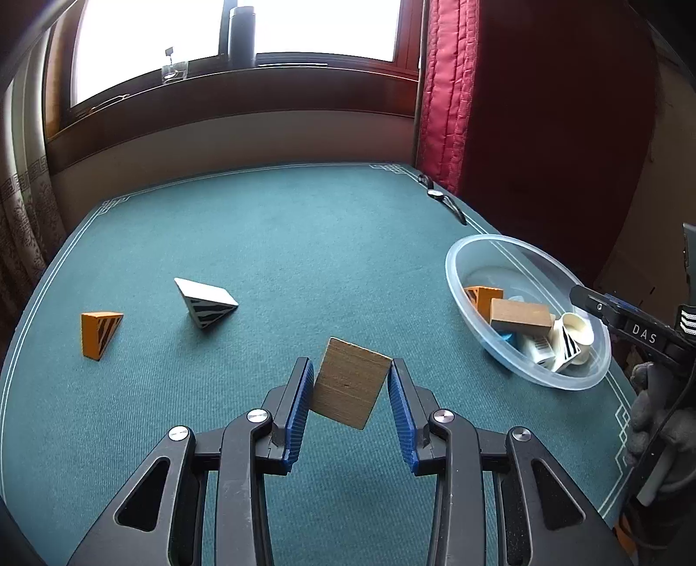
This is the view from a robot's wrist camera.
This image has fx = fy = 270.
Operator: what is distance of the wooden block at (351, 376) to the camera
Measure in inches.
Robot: 4.6 inches.
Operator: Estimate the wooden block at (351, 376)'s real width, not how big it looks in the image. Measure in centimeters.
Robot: 2.9 centimeters.
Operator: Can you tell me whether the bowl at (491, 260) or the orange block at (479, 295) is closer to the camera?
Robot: The orange block.
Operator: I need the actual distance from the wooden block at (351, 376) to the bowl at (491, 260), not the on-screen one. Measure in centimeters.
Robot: 28.9 centimeters.
